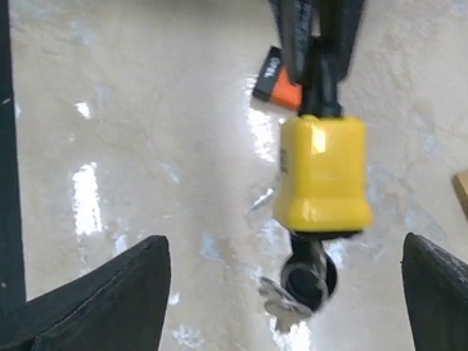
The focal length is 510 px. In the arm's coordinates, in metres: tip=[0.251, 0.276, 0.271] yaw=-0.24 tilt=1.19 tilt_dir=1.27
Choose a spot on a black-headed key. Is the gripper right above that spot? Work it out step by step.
Black-headed key: pixel (313, 278)
Spot straight below the gripper: (276, 259)
Offset right in the image ≈ 0.012 m
Offset up in the image ≈ -0.006 m
Image right, in the arm's axes = (cos(yaw), sin(yaw)) = (cos(-0.24), sin(-0.24)) = (0.971, -0.238)
Image up, in the arm's axes = (-sin(yaw), cos(yaw)) = (0.238, 0.971)
Move = offset right * image right + offset up * image up = 0.012 * (0.971, -0.238) + (-0.006) * (0.238, 0.971) = (0.010, -0.009) m
Goal = tip + move = (0.251, 0.276) + (0.010, -0.009) = (0.261, 0.267) m
Distance to move = sqrt(0.010^2 + (-0.009)^2) = 0.013 m
Lined up (within 0.02 m)? 0.013 < 0.02, so yes
